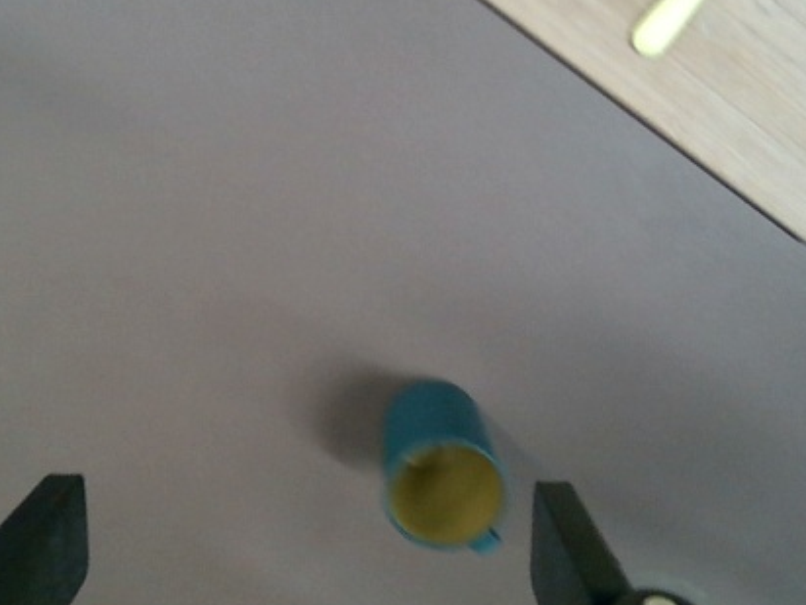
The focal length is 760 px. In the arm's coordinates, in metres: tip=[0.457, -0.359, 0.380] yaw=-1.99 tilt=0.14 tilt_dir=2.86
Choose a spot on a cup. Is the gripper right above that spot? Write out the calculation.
Cup: pixel (445, 500)
Going straight down, the gripper lands at: (332, 198)
Error right in the image: about 0.074 m
Error up in the image: about -0.209 m
Image right, in the arm's axes = (cos(yaw), sin(yaw)) = (cos(-1.99), sin(-1.99)) = (-0.407, -0.913)
Image up, in the arm's axes = (-sin(yaw), cos(yaw)) = (0.913, -0.407)
Move = error right * image right + error up * image up = 0.074 * (-0.407, -0.913) + (-0.209) * (0.913, -0.407) = (-0.221, 0.018) m
Target = tip + move = (0.457, -0.359) + (-0.221, 0.018) = (0.236, -0.341) m
Distance to move = sqrt((-0.221)^2 + 0.018^2) = 0.222 m
Lined up (within 0.02 m)? 0.222 >= 0.02, so no
